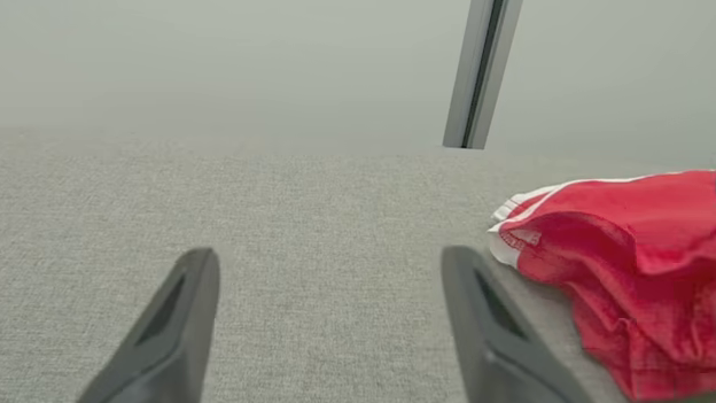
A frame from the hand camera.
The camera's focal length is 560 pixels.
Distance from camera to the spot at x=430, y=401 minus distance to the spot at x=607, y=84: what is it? -23.0 inches
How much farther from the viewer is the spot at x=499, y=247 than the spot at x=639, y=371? 3.8 inches
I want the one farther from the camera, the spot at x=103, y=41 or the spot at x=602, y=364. The spot at x=103, y=41
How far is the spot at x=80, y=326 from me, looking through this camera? 10.2 inches
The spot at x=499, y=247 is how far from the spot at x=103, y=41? 26.2 inches
